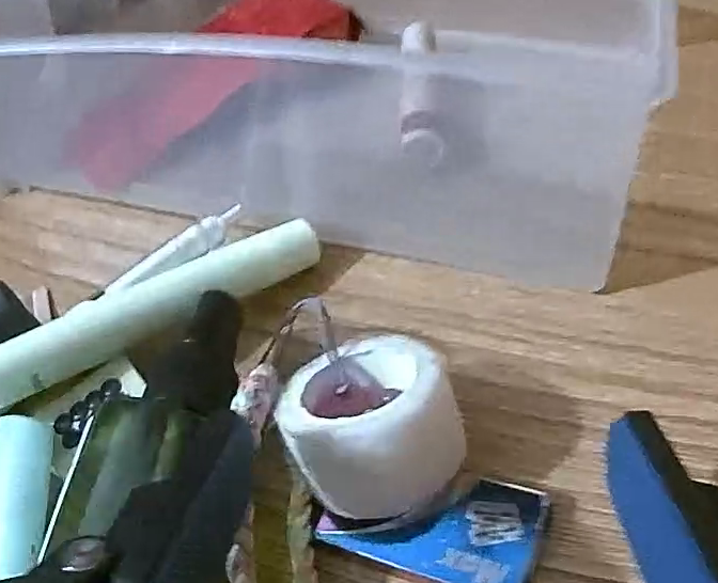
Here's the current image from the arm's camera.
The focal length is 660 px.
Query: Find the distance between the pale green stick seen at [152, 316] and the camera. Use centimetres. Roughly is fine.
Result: Roughly 18 cm from the viewpoint.
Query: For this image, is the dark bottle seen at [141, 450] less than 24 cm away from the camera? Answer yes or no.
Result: yes
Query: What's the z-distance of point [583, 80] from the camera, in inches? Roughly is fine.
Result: I'd say 5 in.
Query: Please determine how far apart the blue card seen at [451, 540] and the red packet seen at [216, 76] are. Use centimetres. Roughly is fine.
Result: roughly 13 cm
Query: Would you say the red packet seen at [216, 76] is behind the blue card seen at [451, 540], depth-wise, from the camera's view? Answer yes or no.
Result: yes
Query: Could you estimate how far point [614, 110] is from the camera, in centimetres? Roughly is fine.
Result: Point [614, 110] sits about 13 cm away.
